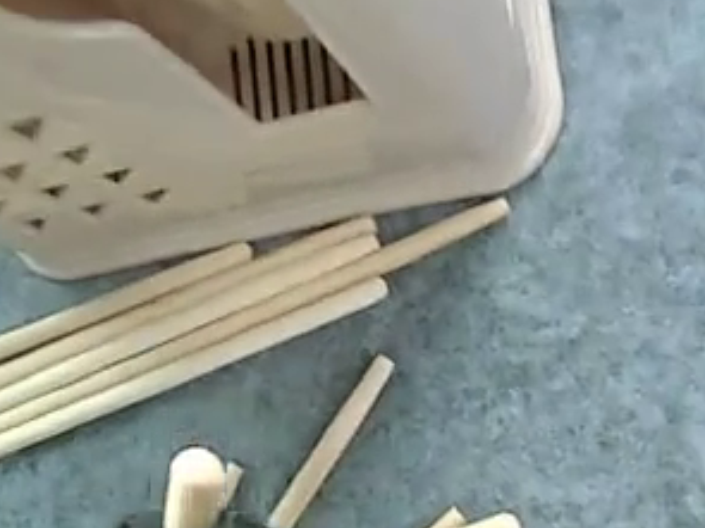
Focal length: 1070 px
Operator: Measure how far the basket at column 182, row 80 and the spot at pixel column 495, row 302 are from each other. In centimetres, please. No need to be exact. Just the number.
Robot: 9
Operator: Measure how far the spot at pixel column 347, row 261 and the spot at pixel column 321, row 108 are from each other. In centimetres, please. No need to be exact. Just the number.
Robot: 6
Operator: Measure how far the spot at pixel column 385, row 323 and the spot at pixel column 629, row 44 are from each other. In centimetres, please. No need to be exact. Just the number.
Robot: 8
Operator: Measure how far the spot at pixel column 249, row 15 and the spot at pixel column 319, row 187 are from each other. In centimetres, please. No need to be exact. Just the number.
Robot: 7
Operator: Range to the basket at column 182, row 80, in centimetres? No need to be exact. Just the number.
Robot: 18
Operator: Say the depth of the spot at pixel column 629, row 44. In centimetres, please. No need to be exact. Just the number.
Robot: 24
